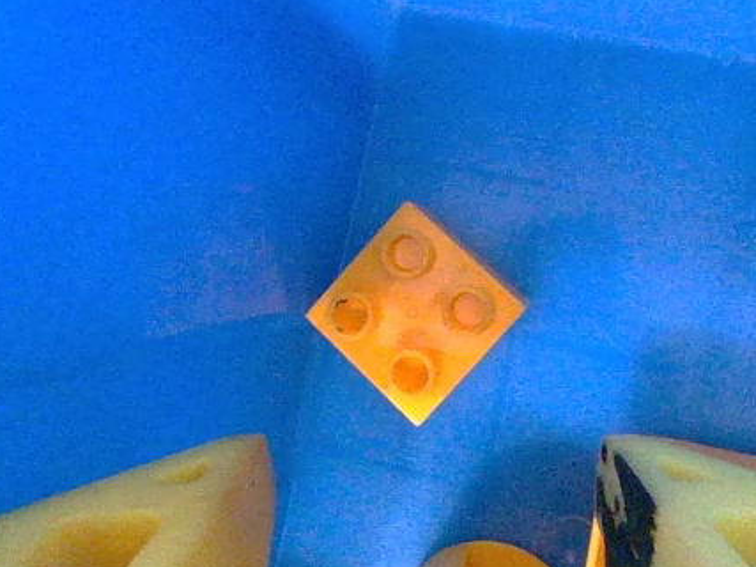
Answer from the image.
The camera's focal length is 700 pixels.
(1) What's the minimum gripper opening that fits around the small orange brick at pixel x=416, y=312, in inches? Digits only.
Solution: 1.2
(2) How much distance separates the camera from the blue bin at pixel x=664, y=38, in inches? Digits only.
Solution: 5.5
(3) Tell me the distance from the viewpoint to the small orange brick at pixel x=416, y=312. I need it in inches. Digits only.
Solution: 5.4
